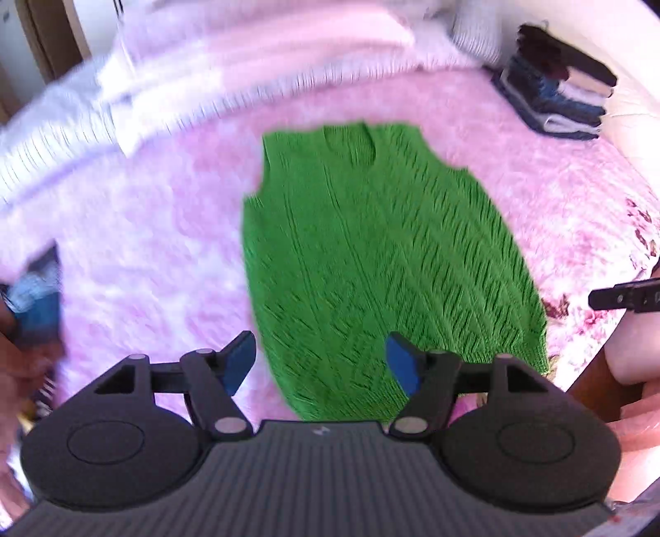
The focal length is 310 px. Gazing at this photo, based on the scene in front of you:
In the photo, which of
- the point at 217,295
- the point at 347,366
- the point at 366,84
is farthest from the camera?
the point at 366,84

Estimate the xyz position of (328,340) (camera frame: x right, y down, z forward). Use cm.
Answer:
(0.8, 8.5, 35.0)

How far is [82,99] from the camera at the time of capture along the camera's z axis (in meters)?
0.414

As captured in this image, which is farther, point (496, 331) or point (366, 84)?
point (366, 84)

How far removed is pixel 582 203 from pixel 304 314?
2.194ft

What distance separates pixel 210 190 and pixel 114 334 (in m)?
0.294

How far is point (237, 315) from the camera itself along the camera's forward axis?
1.300 feet

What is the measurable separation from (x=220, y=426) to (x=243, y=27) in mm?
687

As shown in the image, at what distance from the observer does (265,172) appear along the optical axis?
503 mm

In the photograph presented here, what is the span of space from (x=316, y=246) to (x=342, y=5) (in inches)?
22.16

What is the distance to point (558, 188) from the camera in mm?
529

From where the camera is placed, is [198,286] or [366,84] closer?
[198,286]

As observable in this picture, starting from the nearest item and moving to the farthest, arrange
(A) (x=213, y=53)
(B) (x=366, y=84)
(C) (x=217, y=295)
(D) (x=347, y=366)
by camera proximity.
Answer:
(D) (x=347, y=366) < (C) (x=217, y=295) < (A) (x=213, y=53) < (B) (x=366, y=84)

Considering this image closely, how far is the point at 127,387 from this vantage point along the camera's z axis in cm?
7.6

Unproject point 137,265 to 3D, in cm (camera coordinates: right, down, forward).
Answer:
(-29.7, -0.2, 43.7)

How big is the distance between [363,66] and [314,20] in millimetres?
181

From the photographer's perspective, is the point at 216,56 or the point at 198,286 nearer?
the point at 198,286

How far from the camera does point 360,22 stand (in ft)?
1.750

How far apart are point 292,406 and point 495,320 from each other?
27.8 centimetres

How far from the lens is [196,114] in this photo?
22.52 inches

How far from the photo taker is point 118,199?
0.509 m

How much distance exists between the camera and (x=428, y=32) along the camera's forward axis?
2.343 feet

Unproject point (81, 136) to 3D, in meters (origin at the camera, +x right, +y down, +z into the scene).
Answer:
(-0.514, -0.277, 0.464)
